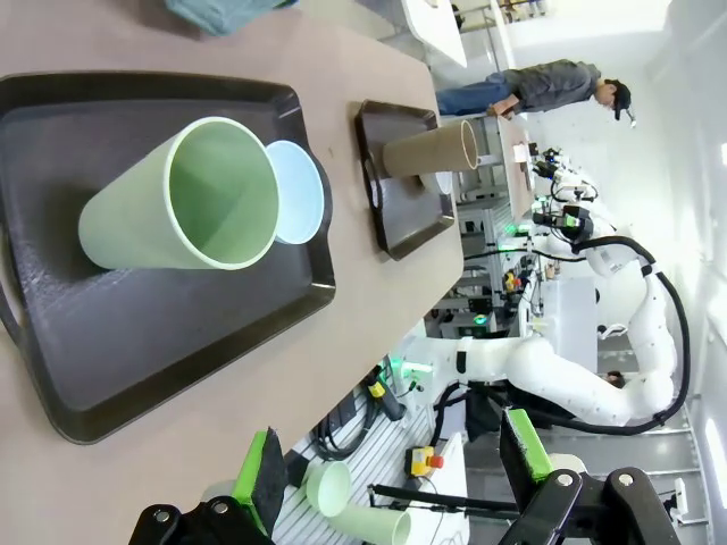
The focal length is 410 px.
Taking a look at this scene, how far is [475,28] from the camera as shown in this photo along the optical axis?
11.421 feet

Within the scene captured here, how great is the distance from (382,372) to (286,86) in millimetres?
726

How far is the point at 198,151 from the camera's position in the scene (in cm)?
24.6

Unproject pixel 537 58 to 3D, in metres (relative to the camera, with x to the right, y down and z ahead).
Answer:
(1.803, -2.283, 3.574)

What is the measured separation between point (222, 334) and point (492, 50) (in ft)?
13.114

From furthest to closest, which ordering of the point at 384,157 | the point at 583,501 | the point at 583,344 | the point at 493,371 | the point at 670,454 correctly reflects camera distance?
the point at 670,454
the point at 583,344
the point at 493,371
the point at 384,157
the point at 583,501

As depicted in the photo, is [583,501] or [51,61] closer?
[583,501]

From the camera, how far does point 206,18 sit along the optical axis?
1.167ft

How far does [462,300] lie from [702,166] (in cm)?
309.2

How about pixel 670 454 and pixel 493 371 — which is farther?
pixel 670 454

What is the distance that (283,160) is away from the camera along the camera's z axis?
0.424m

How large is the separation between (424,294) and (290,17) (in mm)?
610

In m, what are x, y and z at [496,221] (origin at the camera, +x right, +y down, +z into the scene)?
(0.818, -0.352, 2.422)

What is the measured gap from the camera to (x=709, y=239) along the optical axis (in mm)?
3085

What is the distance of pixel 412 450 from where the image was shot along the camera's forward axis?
109.9 cm

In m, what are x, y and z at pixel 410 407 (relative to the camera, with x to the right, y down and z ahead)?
(0.129, 0.348, 1.084)

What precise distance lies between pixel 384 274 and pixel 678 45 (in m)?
4.593

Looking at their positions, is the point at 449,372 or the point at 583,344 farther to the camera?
the point at 583,344

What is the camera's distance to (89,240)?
0.264m

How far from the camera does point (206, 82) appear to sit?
1.202 feet

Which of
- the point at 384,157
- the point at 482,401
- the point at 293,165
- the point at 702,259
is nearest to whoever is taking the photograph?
the point at 293,165

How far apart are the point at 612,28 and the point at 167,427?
462.9cm

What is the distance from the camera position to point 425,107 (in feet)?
3.180
